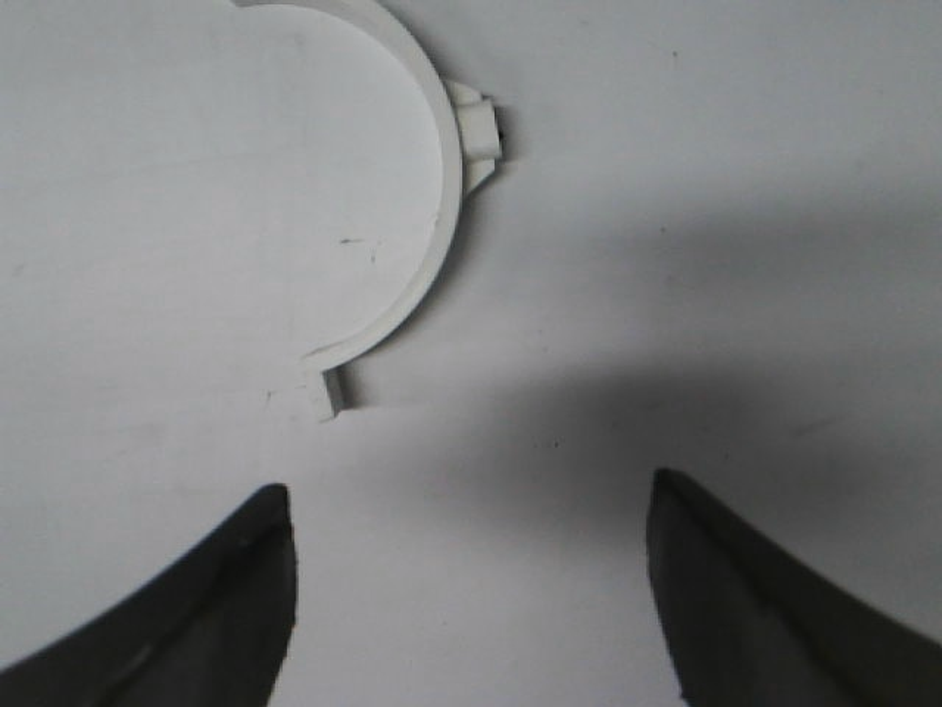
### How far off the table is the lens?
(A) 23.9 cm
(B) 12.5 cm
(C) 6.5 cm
(A)

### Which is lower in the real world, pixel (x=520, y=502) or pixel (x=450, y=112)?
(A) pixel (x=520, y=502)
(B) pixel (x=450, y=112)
(A)

